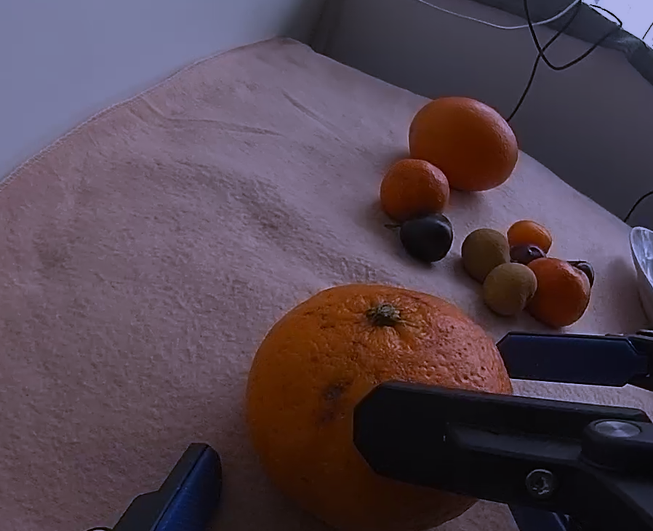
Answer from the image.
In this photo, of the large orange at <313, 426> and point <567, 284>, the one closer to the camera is the large orange at <313, 426>.
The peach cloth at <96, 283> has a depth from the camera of 5.7 inches.
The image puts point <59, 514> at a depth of 3.5 inches.
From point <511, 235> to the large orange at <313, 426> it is 8.6 inches.
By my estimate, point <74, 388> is 4.6 inches from the camera.
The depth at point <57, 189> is 6.7 inches.
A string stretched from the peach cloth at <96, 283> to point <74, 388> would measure 1.7 inches.
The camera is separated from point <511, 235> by 10.5 inches.
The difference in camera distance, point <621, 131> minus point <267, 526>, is 14.7 inches.
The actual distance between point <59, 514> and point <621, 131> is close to 25.7 inches.
